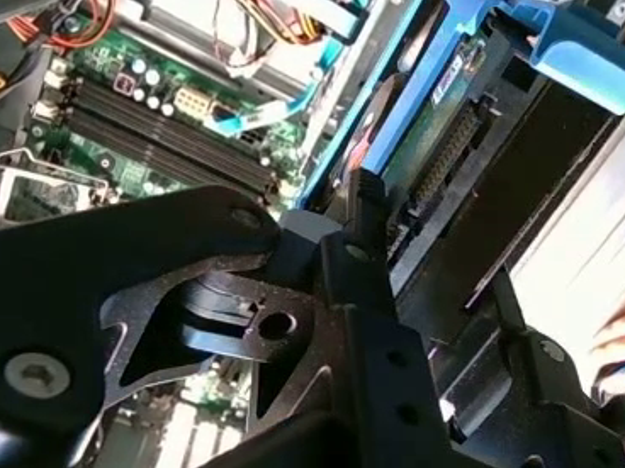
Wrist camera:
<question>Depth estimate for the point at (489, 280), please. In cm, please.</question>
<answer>14.2 cm.</answer>
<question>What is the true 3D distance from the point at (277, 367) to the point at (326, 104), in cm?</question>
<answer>20.5 cm.</answer>
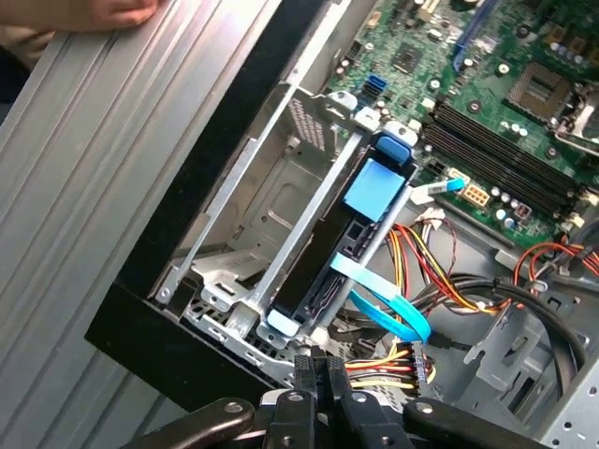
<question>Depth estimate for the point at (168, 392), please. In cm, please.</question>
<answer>18.2 cm.</answer>
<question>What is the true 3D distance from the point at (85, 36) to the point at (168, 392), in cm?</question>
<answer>36.4 cm.</answer>
